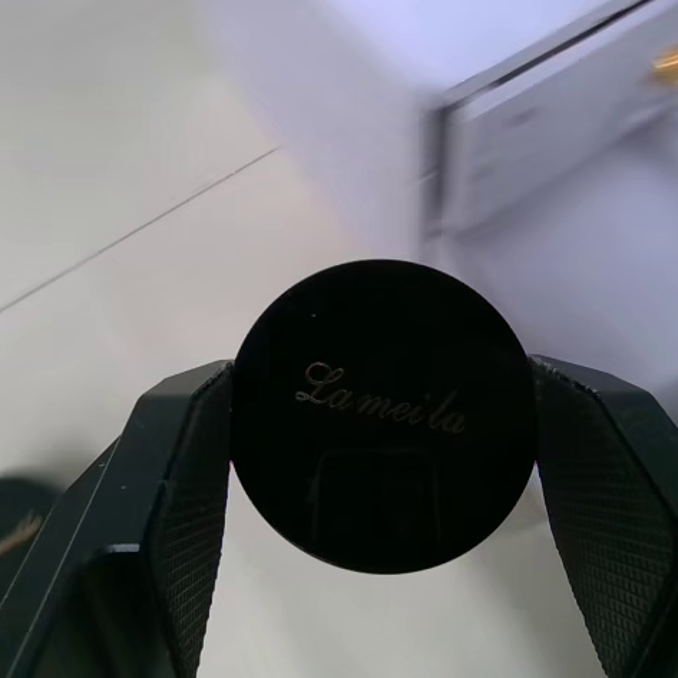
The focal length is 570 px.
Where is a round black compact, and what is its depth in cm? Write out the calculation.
Position in the image: (386, 416)
Edge pixels: (384, 261), (384, 572)
Apparent span = 572 − 261 = 311 px
Real span ≈ 4.9 cm
Depth = focal length × real span ÷ apparent span = 570 × 4.9 ÷ 311 = 9.0 cm
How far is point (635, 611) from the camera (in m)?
0.062
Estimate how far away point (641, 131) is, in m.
0.242
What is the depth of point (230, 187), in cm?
30.2
